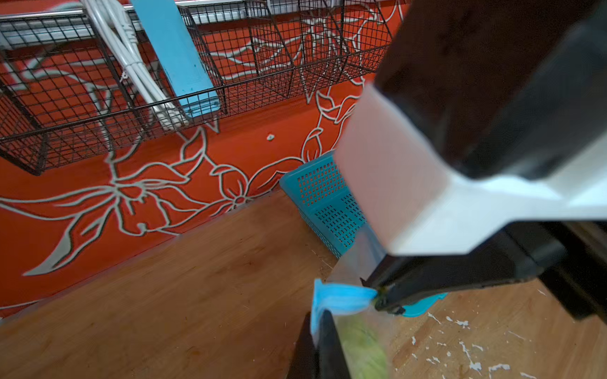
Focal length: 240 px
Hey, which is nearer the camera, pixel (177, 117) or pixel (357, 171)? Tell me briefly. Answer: Pixel (357, 171) is in front.
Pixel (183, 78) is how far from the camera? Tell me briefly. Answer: I'd say 32.9cm.
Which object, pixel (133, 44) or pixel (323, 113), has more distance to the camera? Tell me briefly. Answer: Pixel (323, 113), by depth.
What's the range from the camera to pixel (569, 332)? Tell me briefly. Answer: Estimated at 34.5cm.
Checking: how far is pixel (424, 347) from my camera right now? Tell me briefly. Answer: Depth: 35.5cm.
